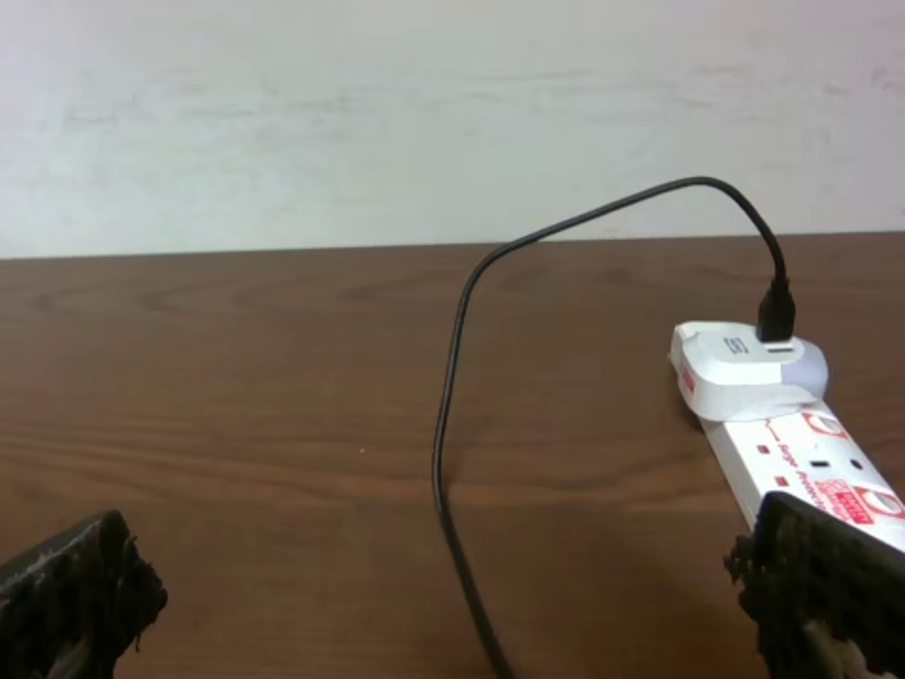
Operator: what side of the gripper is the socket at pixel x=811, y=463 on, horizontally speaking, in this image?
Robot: right
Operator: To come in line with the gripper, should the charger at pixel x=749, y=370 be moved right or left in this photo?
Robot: left
